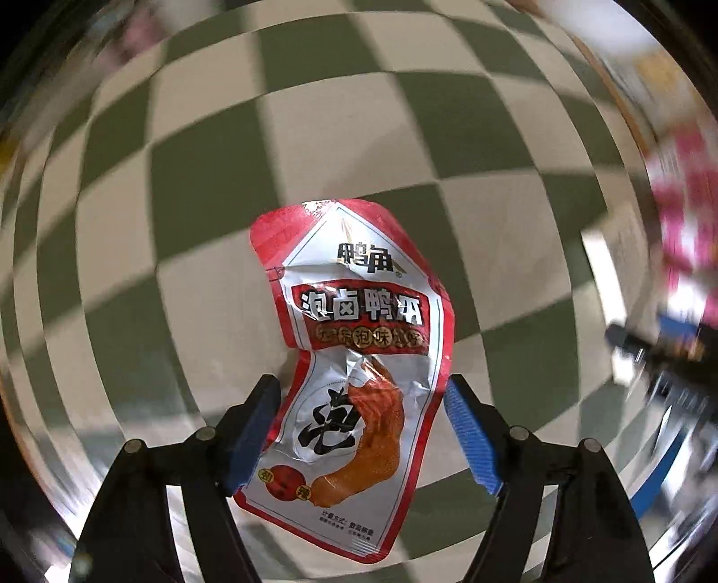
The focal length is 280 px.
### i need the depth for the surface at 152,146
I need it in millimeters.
102

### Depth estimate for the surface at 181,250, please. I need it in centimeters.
10.8

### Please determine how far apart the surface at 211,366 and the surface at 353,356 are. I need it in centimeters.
6.7

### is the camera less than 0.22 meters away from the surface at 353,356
yep

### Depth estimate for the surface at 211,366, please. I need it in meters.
0.111

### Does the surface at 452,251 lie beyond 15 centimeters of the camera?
nope

